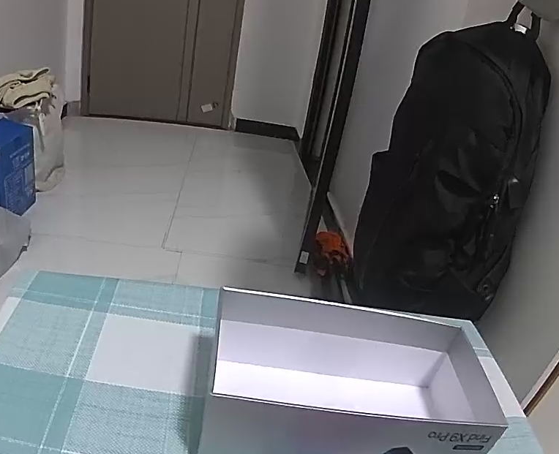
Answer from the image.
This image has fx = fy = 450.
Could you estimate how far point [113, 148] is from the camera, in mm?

1985 millimeters

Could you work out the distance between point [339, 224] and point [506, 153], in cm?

102.7 centimeters

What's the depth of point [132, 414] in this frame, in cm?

25.0 centimeters

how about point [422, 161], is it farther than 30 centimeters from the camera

Yep

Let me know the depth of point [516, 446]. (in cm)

29.7 centimeters

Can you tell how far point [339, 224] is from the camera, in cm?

150.6 centimeters

